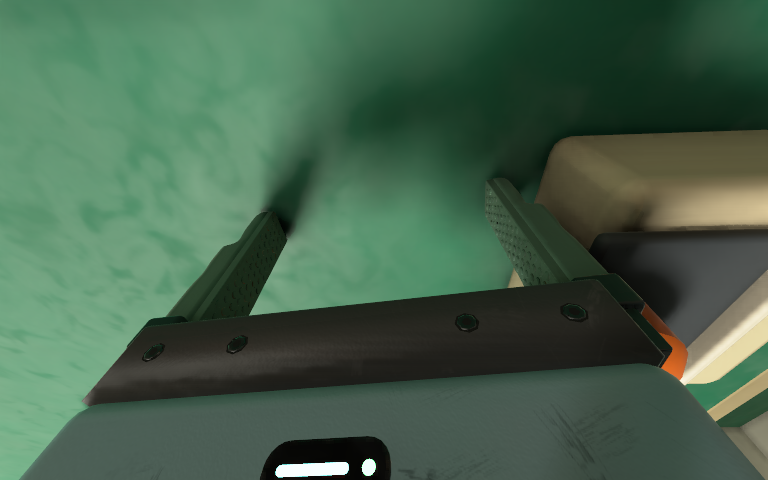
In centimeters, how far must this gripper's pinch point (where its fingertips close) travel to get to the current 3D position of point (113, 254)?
16.3

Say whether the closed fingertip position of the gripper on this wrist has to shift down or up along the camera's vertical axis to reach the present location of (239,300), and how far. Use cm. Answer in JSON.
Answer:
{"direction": "down", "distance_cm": 3.8}

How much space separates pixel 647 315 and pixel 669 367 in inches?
0.62

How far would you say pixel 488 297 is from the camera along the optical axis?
6.3cm

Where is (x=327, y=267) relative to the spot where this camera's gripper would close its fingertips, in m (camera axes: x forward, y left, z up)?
(0.024, 0.032, -0.032)

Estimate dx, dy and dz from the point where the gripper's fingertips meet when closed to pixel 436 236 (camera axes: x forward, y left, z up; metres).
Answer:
(0.009, -0.032, -0.013)

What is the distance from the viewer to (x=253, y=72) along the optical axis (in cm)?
11.4

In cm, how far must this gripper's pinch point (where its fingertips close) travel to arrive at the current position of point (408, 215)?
1.6

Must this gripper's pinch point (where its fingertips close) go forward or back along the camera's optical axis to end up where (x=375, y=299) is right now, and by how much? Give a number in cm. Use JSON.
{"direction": "forward", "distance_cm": 4.1}

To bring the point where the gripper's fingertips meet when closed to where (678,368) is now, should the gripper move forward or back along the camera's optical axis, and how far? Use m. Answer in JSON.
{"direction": "back", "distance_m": 0.064}

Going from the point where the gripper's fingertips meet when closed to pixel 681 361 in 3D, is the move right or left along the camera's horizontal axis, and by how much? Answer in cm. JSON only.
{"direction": "right", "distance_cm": 9.3}

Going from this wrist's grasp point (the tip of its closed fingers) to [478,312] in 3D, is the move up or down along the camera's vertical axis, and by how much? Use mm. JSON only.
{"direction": "down", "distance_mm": 30}

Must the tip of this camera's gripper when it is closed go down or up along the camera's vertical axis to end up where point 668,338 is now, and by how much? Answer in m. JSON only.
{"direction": "down", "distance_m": 0.044}

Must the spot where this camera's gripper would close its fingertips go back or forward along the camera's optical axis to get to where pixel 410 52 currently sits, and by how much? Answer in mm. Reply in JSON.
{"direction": "back", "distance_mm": 42}

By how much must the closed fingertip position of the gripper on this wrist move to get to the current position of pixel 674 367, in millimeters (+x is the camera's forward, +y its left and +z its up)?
(-65, -91, -53)

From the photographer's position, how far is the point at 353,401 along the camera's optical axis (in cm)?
4.9

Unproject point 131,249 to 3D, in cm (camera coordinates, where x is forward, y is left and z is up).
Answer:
(16.9, 14.9, -0.6)

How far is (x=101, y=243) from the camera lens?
0.547 ft

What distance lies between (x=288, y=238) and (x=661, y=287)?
16.5cm
